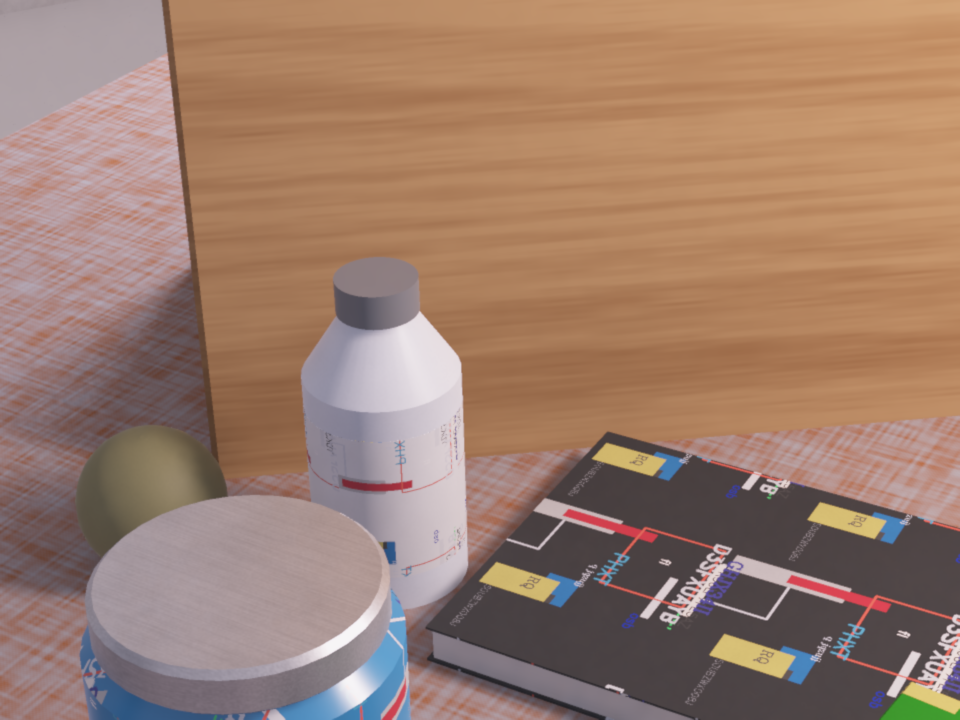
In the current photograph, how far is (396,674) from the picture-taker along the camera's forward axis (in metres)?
0.543

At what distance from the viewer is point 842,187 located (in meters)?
0.784

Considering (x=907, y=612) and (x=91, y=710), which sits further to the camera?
(x=907, y=612)

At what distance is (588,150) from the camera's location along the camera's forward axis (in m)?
0.763

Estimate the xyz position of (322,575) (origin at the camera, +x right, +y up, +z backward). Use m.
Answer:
(-0.043, -0.059, -0.544)

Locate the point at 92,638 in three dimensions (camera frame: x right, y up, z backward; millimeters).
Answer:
(-103, -74, -533)

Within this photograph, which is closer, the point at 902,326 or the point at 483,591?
the point at 483,591

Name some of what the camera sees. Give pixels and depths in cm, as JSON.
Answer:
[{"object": "bottle", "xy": [390, 427], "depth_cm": 69.9}, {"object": "ball", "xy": [142, 481], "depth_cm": 72.8}]

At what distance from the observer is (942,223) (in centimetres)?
79.7

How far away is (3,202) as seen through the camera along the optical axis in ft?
3.437

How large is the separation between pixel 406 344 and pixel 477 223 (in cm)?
9.1

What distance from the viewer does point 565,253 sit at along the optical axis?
784 millimetres

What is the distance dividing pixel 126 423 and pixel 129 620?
13.22 inches

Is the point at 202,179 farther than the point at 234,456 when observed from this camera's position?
No

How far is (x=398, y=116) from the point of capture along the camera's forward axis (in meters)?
0.746

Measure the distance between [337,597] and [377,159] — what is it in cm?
26.0

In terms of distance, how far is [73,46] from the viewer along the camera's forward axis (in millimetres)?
3755

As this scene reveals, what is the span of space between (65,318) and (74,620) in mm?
234
